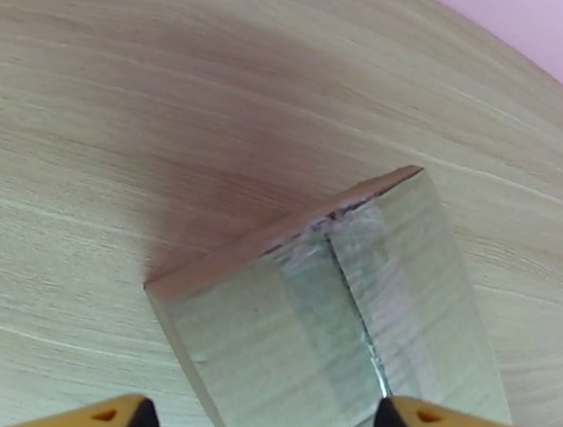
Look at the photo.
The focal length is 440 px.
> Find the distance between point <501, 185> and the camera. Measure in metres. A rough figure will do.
I'd say 0.44 metres.
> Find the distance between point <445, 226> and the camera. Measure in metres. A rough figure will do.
I'd say 0.19 metres.
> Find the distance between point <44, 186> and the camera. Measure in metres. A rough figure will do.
I'd say 0.28 metres.
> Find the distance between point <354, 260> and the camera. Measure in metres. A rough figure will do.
I'd say 0.17 metres.
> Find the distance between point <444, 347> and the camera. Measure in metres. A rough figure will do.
I'd say 0.18 metres.
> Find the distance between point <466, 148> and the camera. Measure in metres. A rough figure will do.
I'd say 0.43 metres.
